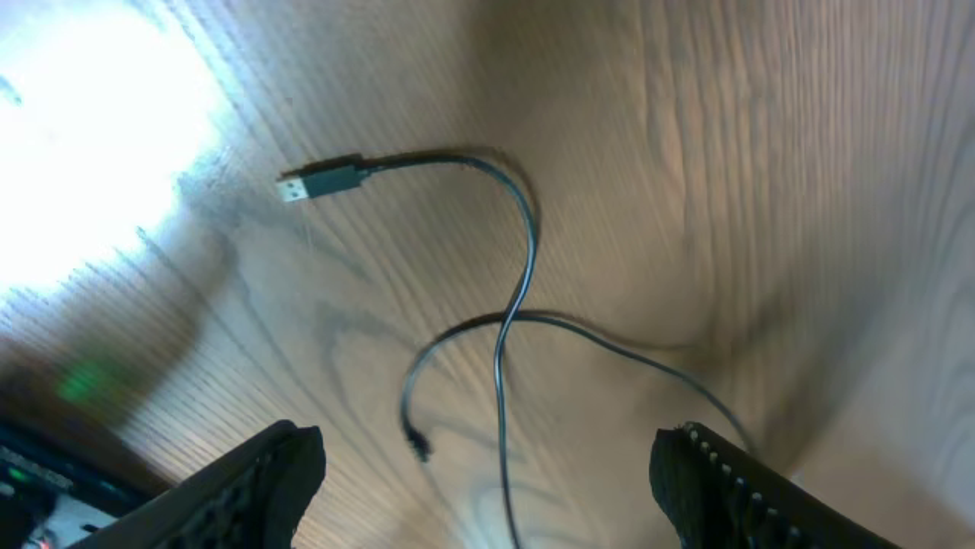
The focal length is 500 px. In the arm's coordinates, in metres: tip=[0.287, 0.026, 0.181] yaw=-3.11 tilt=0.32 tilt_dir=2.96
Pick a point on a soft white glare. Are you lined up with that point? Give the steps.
Soft white glare: pixel (107, 128)
Where the gripper would land: (376, 161)
Offset right in the image ≈ -0.114 m
Offset up in the image ≈ 0.024 m
Image right, in the arm's axes = (cos(yaw), sin(yaw)) = (cos(-3.11), sin(-3.11)) = (-1.000, -0.032)
Image up, in the arm's axes = (-sin(yaw), cos(yaw)) = (0.032, -1.000)
Move = offset right × image right + offset up × image up = -0.114 × (-1.000, -0.032) + 0.024 × (0.032, -1.000) = (0.115, -0.020) m
New position = tip + move = (0.287, 0.026) + (0.115, -0.020) = (0.402, 0.006) m
Distance to move = √(0.115² + (-0.020)²) = 0.117 m
Lined up (within 0.02 m)? 0.117 ≥ 0.02, so no
